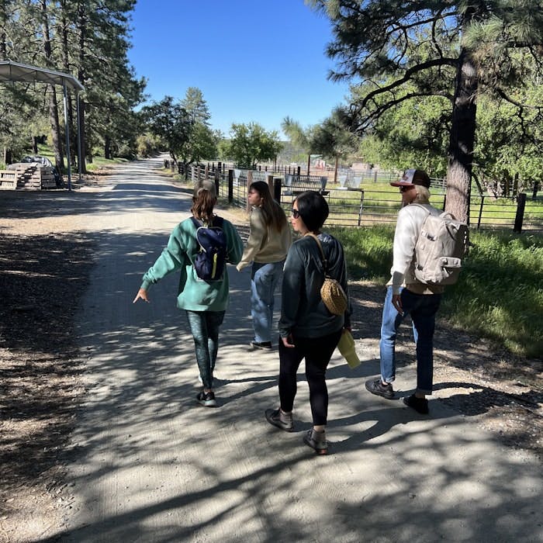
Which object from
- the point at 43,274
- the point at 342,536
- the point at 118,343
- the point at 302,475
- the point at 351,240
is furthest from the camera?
the point at 351,240

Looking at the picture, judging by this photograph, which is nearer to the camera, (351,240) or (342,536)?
(342,536)

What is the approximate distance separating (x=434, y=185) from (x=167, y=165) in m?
36.6

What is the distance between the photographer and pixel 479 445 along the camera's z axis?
3.22 m

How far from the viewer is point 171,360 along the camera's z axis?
14.7ft

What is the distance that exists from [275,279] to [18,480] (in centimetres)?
274

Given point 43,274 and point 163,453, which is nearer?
point 163,453

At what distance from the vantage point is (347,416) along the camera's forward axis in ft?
11.7

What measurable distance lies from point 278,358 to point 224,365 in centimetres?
55

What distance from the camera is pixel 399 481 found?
2.81 m

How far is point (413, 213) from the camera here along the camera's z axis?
3.33m

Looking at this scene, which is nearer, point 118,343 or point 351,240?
point 118,343

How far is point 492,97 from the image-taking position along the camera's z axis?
27.2 ft

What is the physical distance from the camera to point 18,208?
14734 millimetres

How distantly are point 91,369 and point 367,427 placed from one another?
2.50m

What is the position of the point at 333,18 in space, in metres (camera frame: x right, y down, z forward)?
(1.26, -5.10, 9.34)

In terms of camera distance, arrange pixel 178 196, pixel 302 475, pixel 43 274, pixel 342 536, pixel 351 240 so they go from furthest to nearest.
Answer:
pixel 178 196
pixel 351 240
pixel 43 274
pixel 302 475
pixel 342 536

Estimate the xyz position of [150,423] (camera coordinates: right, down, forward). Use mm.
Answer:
(-888, 1109, 3391)

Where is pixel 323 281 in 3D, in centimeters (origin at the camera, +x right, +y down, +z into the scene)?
(31, 6, 282)

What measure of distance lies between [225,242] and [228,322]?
7.63 feet

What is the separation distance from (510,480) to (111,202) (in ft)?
56.5

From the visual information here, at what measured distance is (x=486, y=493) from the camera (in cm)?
272

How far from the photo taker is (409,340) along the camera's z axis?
5363 mm
